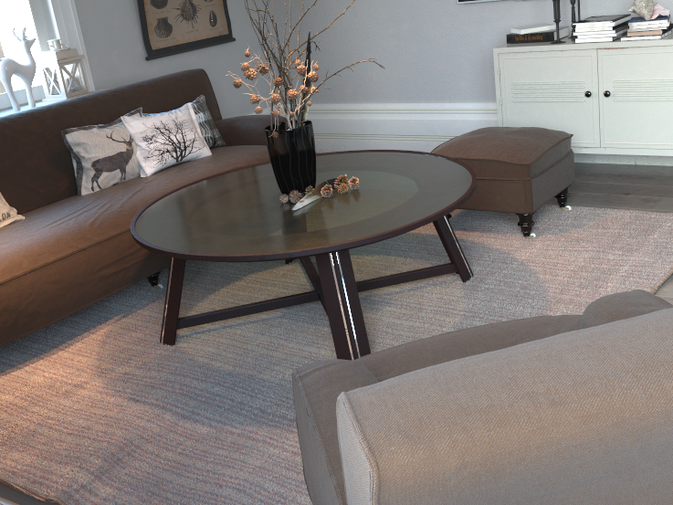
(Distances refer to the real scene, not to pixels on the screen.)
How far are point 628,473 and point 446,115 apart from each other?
436 cm

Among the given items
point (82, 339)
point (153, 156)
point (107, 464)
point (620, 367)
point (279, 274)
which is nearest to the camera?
point (620, 367)

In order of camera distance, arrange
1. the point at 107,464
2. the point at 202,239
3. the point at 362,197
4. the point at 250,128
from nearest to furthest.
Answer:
the point at 107,464, the point at 202,239, the point at 362,197, the point at 250,128

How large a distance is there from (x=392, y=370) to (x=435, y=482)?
2.80 feet

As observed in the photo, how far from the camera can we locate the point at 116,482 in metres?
2.27

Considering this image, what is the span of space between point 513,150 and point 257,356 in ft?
4.88

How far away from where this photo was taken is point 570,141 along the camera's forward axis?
381cm

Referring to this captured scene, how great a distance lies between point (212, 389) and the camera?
8.79 feet

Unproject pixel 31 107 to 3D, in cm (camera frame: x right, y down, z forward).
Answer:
(-159, -76, 428)

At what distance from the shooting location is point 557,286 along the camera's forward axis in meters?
3.12

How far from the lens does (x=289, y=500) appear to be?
2.09 meters

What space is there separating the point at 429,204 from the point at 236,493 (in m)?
1.16

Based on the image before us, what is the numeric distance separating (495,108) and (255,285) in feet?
7.21

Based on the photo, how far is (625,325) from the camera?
1.08 meters

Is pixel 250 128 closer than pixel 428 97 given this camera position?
Yes

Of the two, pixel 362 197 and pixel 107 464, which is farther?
pixel 362 197

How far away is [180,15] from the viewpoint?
5163 mm

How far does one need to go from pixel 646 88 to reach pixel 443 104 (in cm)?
154

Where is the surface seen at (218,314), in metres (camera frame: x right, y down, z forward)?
(-0.45, 0.24, 3.15)

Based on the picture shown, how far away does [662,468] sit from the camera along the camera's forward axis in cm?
103

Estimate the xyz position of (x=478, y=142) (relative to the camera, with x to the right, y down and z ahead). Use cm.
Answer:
(66, -51, 371)

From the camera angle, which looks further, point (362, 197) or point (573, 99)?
point (573, 99)

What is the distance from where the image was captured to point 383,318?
10.0 feet
